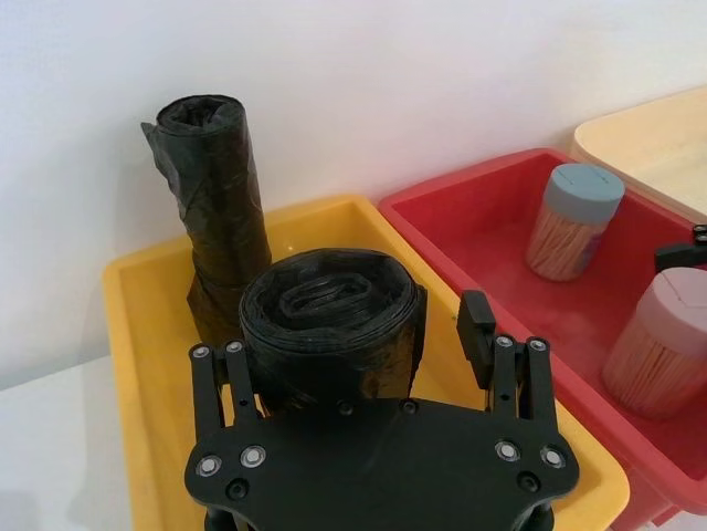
In three-dimensional space, how far apart are the yellow bin @ <145, 321> and the spot at pixel <556, 306> in inches? Reply in plain English.
Best guess: 11.6 inches.

Which of these is closer to the viewer: the slim roll @ <215, 211> or the bag @ <333, 366>? Reply in plain English.
That would be the bag.

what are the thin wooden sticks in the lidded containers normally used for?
They look like toothpicks, normally used for cleaning between teeth or picking up small bits of food.

distance camera the yellow bin @ <145, 321>
(in inches) Reply in plain English.
It's 10.8 inches away.

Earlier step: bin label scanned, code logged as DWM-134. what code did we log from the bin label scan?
DWM-134

How much distance lies between the bag @ <333, 366> and the slim roll @ <215, 211>, point to point in inches? Reply in plain English.
That's roughly 5.0 inches.

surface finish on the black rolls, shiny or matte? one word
Shiny

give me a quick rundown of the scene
A black gripper is over a yellow bin holding two rolls of black plastic, one standing upright at the back and a wider one between the fingers. Next to it is a red bin with two clear containers of wooden sticks, one with a blue-grey lid and one with a pink lid. A cream-colored tray is partly visible at the right, and the wall behind is white.

